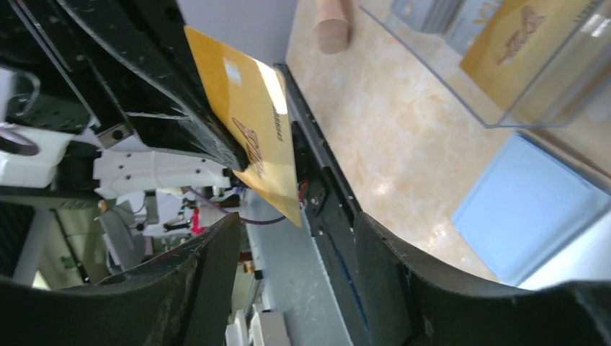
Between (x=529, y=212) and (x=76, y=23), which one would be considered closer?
(x=76, y=23)

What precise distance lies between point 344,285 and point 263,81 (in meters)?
0.416

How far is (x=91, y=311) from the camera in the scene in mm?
44

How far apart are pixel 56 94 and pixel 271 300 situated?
730 mm

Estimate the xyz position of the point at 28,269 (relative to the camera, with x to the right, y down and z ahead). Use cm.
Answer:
(-333.7, 114.1, 370.5)

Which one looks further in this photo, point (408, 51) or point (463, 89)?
point (408, 51)

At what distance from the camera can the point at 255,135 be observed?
125 mm

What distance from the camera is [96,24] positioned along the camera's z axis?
0.446 ft

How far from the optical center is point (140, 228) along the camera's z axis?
921 millimetres

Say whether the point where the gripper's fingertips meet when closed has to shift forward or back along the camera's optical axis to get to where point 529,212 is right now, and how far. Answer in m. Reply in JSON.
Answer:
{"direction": "forward", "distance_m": 0.061}

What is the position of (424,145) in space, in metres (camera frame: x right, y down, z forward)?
(0.119, -0.029, 0.312)

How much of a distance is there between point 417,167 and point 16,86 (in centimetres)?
35.0

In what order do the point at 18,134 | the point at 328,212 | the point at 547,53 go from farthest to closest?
the point at 328,212, the point at 18,134, the point at 547,53

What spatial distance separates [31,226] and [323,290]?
5024 millimetres

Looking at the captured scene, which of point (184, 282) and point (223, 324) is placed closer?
point (184, 282)

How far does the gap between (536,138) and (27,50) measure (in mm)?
352

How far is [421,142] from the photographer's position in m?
0.316

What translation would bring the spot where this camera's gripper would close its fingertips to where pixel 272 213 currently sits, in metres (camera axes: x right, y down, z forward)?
(-0.080, 0.077, 0.641)

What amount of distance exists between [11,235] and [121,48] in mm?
4995

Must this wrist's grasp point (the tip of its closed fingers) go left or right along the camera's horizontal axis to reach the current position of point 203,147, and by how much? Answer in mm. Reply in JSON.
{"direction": "left", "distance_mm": 49}

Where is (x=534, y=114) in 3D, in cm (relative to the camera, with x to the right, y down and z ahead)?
(15.7, -4.1, 21.0)

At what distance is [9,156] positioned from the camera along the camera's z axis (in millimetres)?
342

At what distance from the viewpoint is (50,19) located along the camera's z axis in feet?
0.461

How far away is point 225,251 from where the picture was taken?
11.5 cm

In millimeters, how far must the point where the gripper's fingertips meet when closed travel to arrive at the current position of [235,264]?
36

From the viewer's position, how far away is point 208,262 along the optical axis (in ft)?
0.309

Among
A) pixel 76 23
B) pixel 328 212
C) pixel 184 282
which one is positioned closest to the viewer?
pixel 184 282
